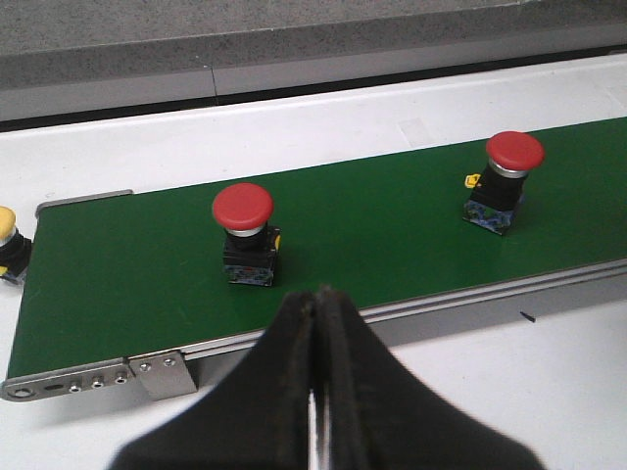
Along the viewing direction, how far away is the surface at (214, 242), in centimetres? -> 37.6 centimetres
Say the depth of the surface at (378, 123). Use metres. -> 0.573 metres
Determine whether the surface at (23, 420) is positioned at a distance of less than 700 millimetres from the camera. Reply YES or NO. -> YES
